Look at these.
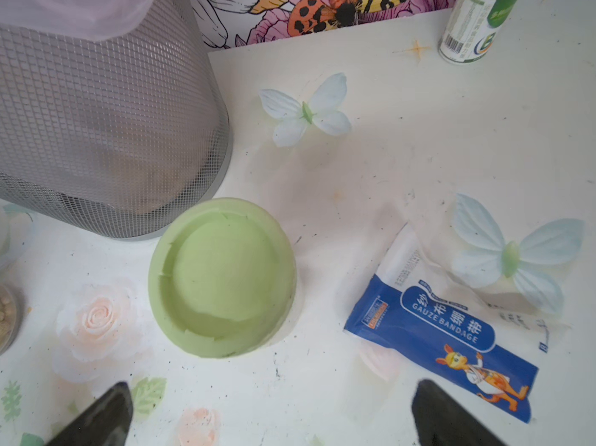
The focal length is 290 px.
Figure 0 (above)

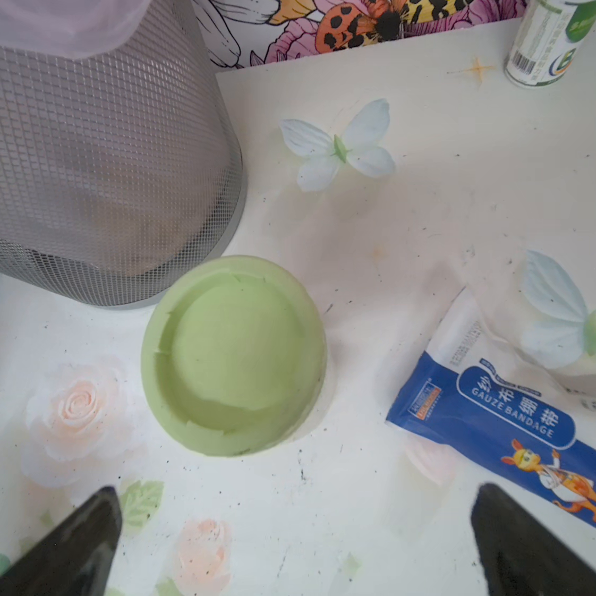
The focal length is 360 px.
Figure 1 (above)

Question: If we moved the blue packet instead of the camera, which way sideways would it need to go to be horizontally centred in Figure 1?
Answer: left

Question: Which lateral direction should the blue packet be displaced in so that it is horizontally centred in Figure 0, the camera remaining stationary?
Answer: left

